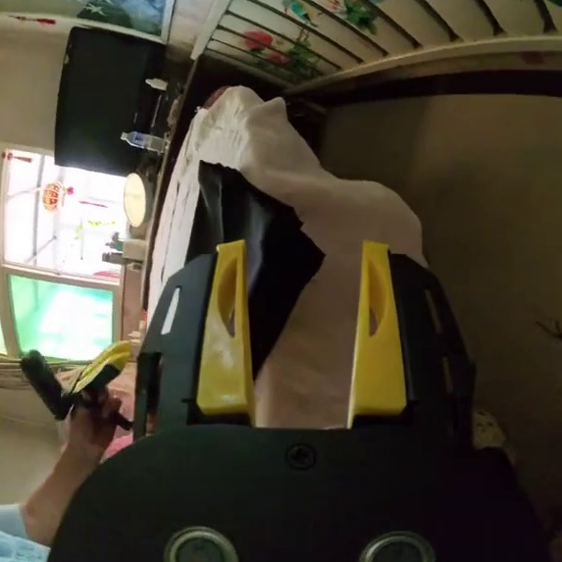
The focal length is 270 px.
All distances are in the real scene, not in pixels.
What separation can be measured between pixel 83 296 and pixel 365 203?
2.517 metres

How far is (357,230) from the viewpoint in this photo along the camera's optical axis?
10.59 inches

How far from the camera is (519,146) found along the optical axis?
1.966 feet

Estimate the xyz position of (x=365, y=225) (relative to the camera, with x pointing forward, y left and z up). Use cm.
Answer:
(27.5, -8.9, 5.8)

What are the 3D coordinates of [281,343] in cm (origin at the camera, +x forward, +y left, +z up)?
(20.7, 0.0, -4.8)

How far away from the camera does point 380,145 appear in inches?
44.88

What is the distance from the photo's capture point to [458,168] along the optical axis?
80.9 centimetres

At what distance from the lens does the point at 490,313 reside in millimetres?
720

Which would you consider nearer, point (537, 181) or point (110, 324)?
point (537, 181)

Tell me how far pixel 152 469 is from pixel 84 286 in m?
2.511

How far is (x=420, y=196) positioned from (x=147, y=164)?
1641 mm

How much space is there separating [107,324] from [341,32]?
2693mm

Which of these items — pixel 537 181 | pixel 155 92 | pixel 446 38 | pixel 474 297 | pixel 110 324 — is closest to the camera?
pixel 446 38

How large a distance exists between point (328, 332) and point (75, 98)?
181.8cm

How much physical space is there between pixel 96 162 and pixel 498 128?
2078 millimetres

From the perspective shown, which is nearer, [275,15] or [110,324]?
[275,15]

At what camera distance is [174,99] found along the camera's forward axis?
120.7 cm

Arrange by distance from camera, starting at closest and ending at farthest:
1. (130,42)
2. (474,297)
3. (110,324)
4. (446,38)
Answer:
(446,38) → (474,297) → (130,42) → (110,324)

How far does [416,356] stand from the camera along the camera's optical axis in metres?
0.071

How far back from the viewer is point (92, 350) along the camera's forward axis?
2281 mm

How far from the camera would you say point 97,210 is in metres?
3.538

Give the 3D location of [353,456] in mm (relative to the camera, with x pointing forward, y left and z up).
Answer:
(48, -14, -35)
